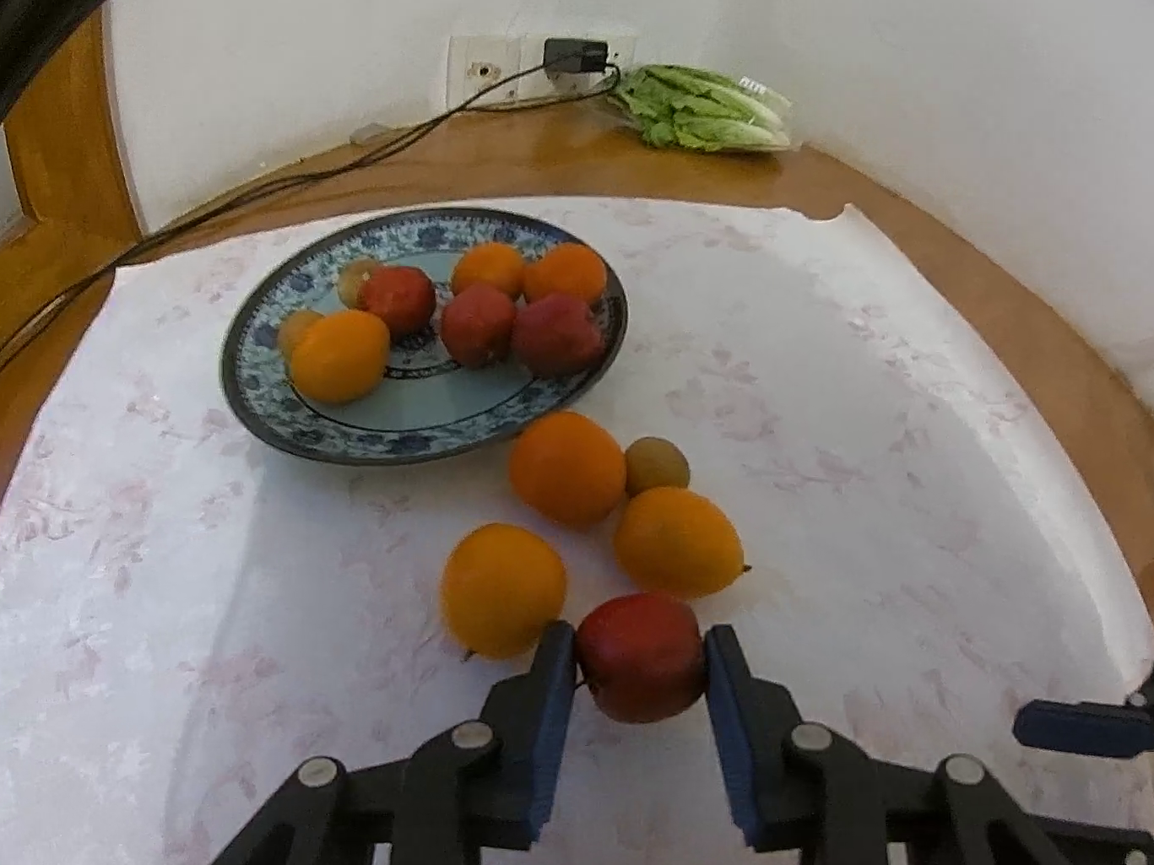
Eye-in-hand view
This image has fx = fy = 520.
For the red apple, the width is 3cm.
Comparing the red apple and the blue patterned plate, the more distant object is the blue patterned plate.
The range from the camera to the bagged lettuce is 40cm.
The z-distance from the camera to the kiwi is 16cm.
